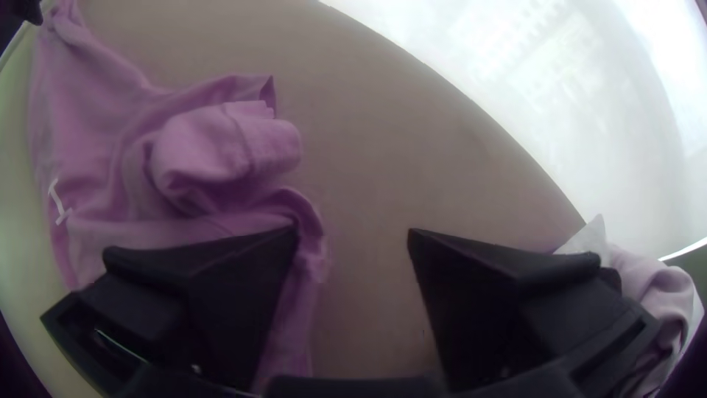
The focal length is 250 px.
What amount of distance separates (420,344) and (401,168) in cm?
11.4

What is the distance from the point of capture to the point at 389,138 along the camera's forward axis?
0.549 ft

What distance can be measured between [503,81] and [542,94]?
0.210 ft

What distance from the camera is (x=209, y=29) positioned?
0.544 feet

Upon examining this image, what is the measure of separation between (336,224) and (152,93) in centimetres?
14.9

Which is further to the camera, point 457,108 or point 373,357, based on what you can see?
point 457,108

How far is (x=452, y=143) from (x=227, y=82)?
0.522ft

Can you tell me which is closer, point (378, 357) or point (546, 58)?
point (378, 357)

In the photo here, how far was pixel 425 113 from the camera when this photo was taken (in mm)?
183

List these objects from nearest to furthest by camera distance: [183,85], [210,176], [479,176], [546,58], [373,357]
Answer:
[210,176]
[373,357]
[183,85]
[479,176]
[546,58]

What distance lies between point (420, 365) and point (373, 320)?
1.86 inches

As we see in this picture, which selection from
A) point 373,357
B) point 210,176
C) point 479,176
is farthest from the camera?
point 479,176

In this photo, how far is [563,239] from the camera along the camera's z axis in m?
0.181

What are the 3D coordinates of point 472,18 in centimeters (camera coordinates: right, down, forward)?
(14.0, -17.8, 23.8)

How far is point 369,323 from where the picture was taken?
0.123 m

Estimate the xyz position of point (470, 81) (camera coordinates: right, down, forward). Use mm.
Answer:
(121, -91, 232)

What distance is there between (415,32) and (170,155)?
0.241 metres

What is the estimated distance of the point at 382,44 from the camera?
20.0 centimetres

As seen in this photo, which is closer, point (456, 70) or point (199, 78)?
point (199, 78)

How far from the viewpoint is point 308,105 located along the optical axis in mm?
161

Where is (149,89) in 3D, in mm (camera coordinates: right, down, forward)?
(-143, -56, 128)

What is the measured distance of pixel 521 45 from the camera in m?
0.231

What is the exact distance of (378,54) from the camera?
194 mm
